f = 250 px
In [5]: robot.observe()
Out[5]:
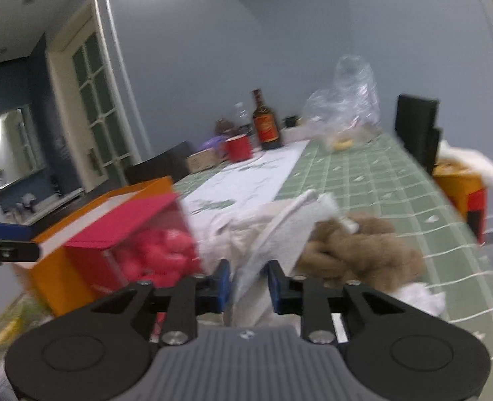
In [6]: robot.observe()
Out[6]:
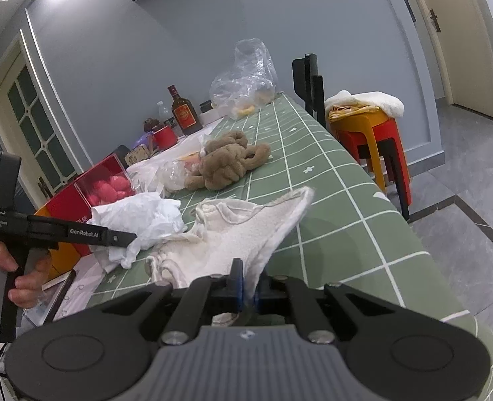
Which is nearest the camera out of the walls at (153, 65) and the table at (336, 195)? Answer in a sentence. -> The nearer one is the table.
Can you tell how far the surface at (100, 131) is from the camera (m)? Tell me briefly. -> Estimated at 1.316 m.
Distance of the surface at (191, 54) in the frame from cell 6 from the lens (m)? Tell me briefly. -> Close to 1.108 m.
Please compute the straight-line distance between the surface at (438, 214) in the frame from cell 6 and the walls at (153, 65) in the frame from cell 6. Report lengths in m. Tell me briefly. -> About 1.702 m.
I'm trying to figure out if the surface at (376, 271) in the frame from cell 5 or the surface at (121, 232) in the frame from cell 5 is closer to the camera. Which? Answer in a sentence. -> The surface at (376, 271) in the frame from cell 5 sits closer.
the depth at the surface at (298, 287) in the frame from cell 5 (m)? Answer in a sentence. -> It's about 0.091 m away.
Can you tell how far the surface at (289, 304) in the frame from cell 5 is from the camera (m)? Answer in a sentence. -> It's roughly 0.086 m from the lens.
